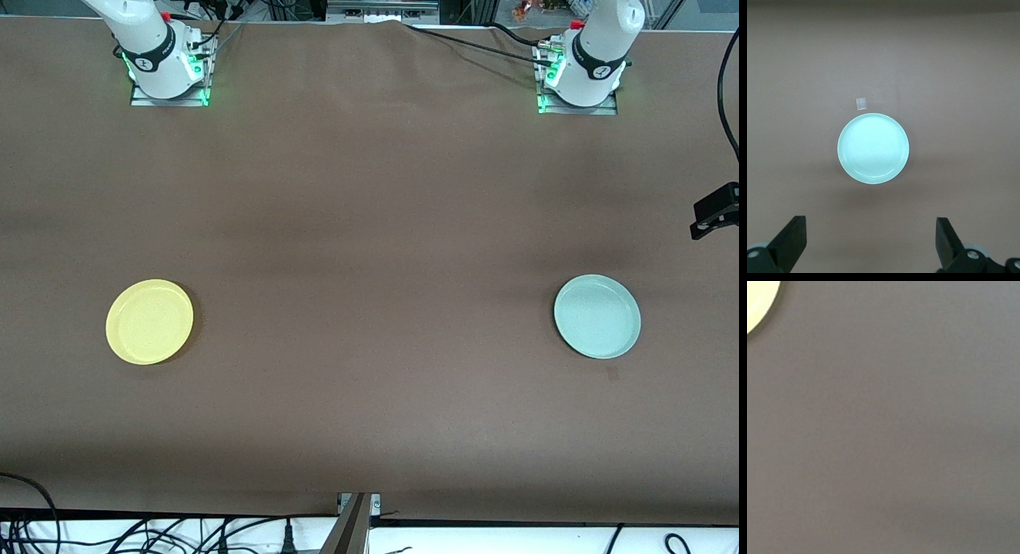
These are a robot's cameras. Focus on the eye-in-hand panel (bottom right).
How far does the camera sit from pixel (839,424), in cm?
I'd estimate 57.7 centimetres.
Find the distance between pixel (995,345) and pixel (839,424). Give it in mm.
They're about 174 millimetres apart.
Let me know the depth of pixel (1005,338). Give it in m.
About 0.575 metres.
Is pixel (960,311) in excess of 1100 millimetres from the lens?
No
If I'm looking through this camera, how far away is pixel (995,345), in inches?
About 22.7 inches.
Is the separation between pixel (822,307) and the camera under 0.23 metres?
No
